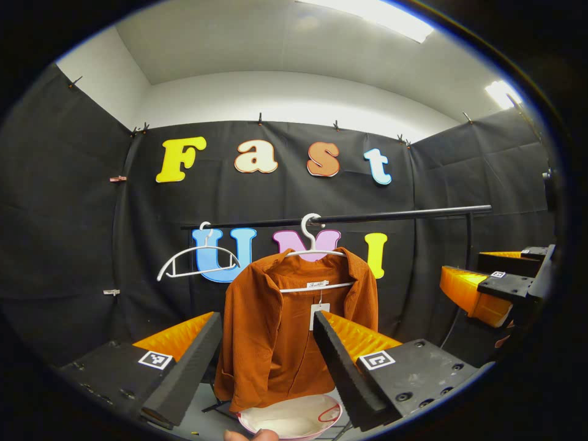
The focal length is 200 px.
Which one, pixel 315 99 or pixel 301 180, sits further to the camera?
pixel 315 99

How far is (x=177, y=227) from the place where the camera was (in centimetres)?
92.5

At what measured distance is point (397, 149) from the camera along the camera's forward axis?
1.308 metres

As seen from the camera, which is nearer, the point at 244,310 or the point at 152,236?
the point at 244,310

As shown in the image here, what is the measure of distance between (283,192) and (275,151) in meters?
0.305

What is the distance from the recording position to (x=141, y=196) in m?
0.884

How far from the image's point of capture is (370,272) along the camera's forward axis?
0.500 meters

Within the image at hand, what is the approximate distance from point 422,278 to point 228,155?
61.96 inches

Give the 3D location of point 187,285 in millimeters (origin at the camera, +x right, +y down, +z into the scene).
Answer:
(-559, 397, 882)

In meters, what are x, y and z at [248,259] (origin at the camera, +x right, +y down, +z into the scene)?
(-0.231, 0.231, 0.978)

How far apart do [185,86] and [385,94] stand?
6.241 feet

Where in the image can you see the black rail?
[403, 214]

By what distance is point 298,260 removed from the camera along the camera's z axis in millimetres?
503

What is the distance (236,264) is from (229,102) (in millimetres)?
1346

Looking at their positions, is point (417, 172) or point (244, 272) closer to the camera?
point (244, 272)

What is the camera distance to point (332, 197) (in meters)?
1.136

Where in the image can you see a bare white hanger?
(195,263)

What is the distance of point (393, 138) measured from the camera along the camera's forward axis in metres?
1.315

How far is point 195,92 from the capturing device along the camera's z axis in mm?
1152
